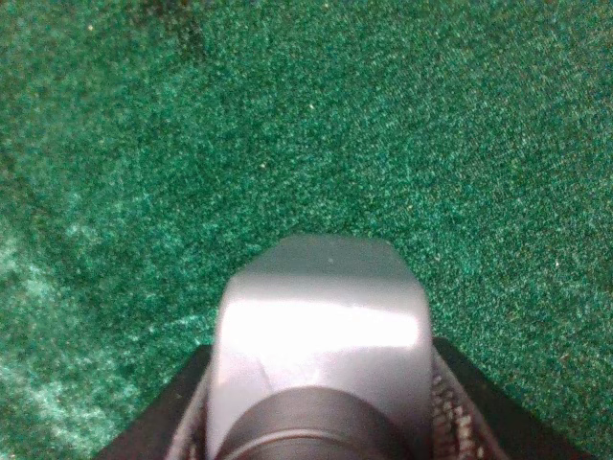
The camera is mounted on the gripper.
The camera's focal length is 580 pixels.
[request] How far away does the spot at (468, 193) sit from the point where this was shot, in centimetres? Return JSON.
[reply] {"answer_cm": 18.6}
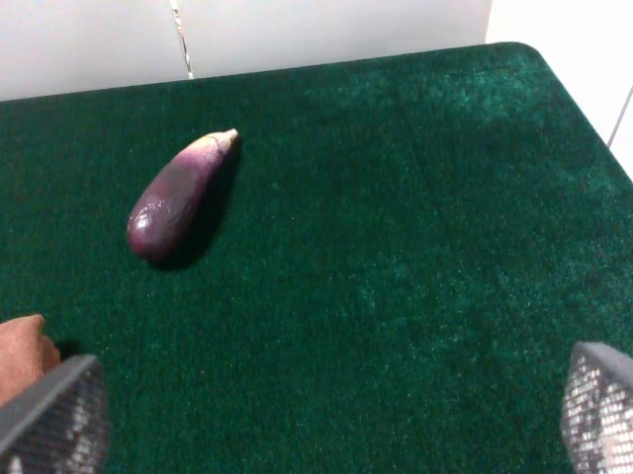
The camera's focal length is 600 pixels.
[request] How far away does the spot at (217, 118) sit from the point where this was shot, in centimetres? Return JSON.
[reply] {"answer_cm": 61.6}
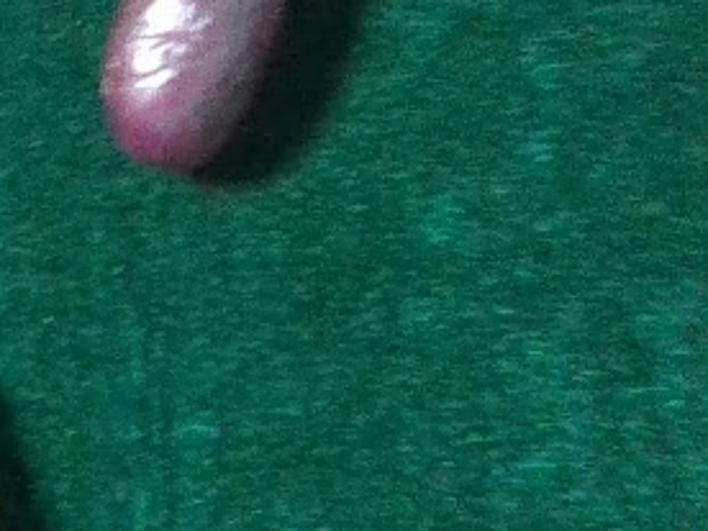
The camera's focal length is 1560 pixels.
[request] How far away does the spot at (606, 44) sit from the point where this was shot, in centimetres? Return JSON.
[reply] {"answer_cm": 44.2}
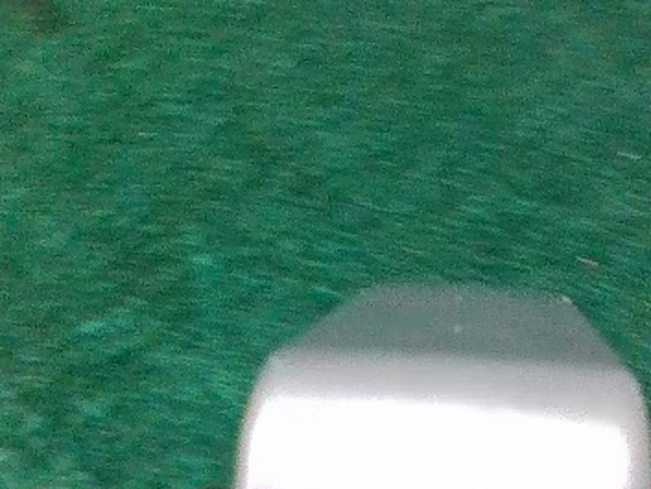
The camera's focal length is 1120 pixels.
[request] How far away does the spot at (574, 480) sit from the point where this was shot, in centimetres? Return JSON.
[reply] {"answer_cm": 9.5}
